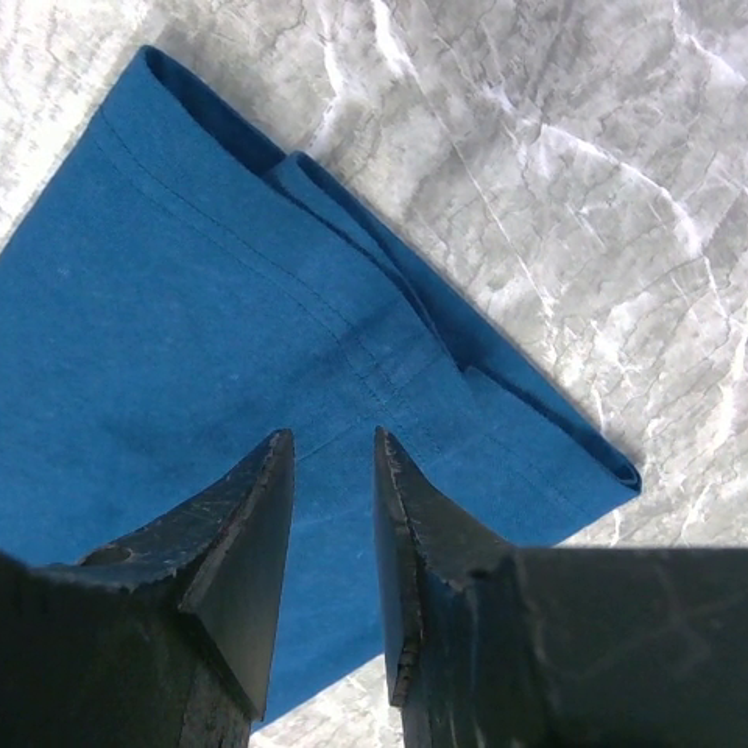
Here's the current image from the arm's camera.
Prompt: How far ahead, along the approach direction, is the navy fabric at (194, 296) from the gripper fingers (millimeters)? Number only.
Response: 60

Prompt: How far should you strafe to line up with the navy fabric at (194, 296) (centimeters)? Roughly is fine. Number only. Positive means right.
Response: -5

